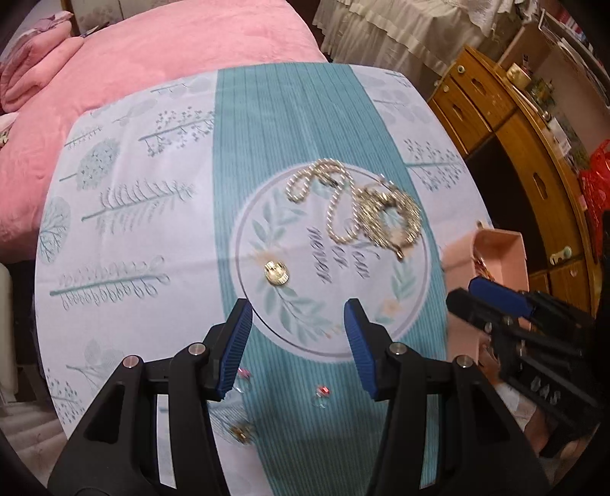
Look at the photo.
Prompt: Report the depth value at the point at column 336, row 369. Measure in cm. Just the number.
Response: 18.3

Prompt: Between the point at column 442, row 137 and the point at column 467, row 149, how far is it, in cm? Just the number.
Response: 61.7

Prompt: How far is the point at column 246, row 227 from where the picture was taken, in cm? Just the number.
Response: 21.5

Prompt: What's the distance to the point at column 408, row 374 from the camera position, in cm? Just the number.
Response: 6.0

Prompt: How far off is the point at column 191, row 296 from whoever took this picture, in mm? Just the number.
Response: 189

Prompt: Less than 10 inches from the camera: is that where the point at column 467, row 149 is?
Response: no

